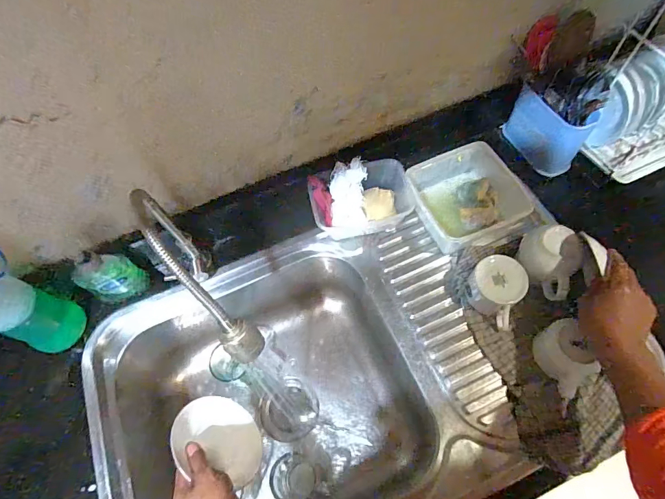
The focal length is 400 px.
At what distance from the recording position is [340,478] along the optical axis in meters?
0.73

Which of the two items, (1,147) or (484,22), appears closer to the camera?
(1,147)

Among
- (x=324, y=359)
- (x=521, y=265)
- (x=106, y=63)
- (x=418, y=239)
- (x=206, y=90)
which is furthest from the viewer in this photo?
(x=324, y=359)

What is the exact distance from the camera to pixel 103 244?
24.89 inches

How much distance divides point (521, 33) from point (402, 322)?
0.53m

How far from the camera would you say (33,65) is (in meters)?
0.41

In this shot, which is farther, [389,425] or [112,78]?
[389,425]

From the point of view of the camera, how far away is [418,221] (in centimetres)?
74.1

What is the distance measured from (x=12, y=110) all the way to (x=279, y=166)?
0.36 metres

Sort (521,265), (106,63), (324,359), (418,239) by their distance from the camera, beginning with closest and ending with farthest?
(106,63) → (521,265) → (418,239) → (324,359)

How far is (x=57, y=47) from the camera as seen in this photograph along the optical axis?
1.352 feet

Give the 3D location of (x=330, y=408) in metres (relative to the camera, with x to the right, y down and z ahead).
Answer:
(-0.004, 0.318, 0.790)

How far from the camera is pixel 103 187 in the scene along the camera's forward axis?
581 mm

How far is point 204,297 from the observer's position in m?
0.49

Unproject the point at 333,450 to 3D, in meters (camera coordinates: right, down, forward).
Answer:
(0.003, 0.383, 0.751)

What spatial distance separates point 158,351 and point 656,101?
3.310ft

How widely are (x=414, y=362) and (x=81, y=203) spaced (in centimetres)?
56.0

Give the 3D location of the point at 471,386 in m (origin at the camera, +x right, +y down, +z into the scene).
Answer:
(0.215, 0.211, 0.605)

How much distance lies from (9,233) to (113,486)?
1.290ft

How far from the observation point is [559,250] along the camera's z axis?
1.965 feet

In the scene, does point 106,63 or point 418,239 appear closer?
point 106,63

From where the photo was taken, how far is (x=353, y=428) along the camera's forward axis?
2.520 feet

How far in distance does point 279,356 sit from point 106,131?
527 mm
